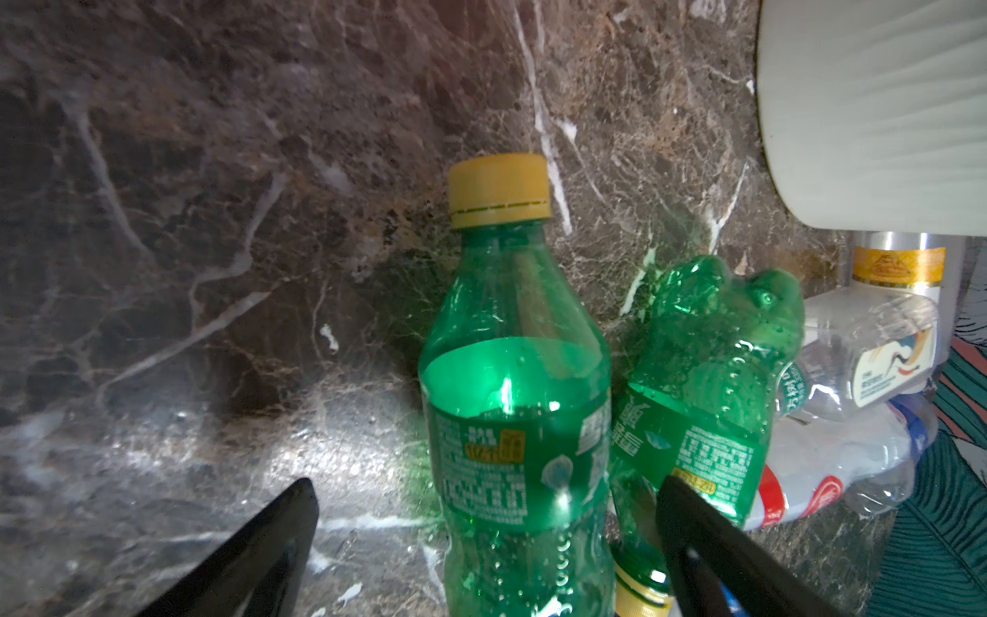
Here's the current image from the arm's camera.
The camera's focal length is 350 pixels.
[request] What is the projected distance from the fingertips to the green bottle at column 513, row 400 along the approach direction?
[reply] 0.7 centimeters forward.
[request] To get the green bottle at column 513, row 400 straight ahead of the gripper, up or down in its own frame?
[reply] Up.
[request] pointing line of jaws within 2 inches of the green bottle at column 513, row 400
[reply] Yes.
